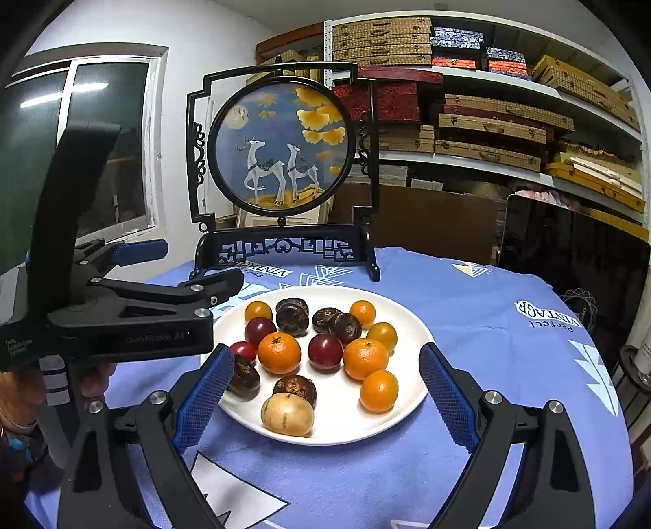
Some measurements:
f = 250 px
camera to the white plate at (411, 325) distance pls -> Approx. 295 mm.
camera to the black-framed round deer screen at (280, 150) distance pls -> Approx. 451 mm.
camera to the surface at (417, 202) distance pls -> Approx. 1086 mm.
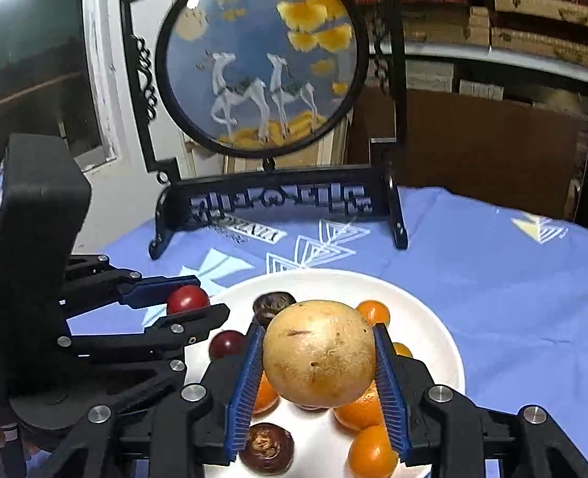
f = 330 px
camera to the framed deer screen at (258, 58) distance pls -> Approx. 397 mm.
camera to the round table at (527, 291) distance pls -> Approx. 311 mm.
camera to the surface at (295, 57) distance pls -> Approx. 391 mm.
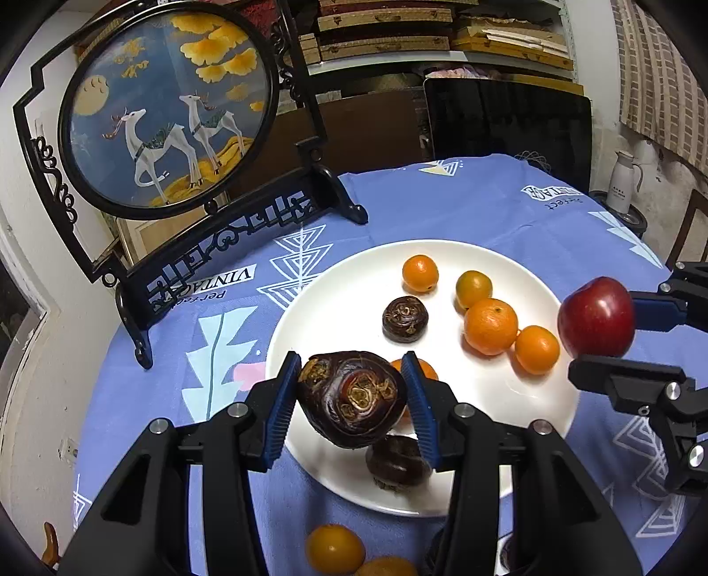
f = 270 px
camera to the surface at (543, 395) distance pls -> Approx. 160 mm.
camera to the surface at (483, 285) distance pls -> Approx. 217 mm.
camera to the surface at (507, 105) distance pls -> Approx. 790 mm.
